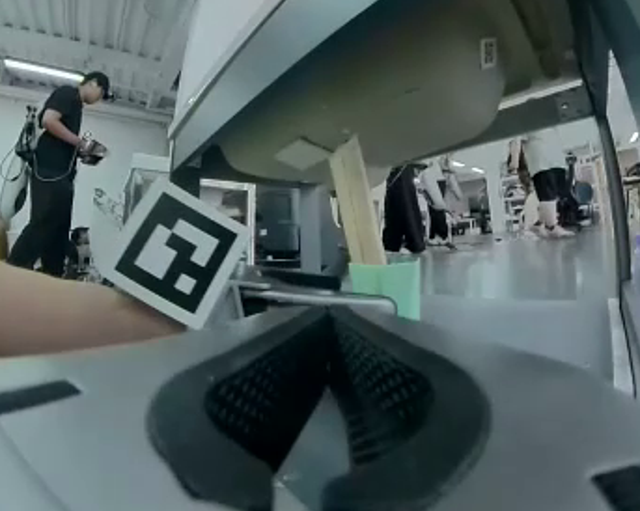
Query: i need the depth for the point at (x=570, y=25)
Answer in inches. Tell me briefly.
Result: In camera coordinates, the point at (x=570, y=25) has a depth of 6.6 inches.
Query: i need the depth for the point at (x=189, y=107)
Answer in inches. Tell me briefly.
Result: In camera coordinates, the point at (x=189, y=107) has a depth of 15.9 inches.
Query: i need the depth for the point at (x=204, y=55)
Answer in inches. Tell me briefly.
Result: In camera coordinates, the point at (x=204, y=55) has a depth of 59.5 inches.
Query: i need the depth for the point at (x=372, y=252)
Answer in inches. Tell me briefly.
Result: In camera coordinates, the point at (x=372, y=252) has a depth of 9.2 inches.
